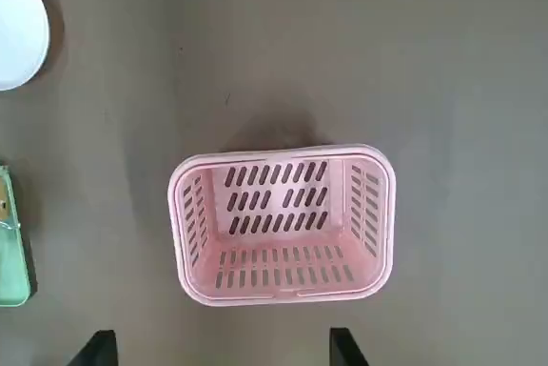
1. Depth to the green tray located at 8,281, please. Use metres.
Looks like 0.660 metres.
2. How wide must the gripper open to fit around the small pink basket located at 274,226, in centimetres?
Around 27.3 centimetres across.
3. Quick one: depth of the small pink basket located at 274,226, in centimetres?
Estimated at 61.4 centimetres.
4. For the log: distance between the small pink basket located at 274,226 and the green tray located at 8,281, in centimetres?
Looks like 49.1 centimetres.
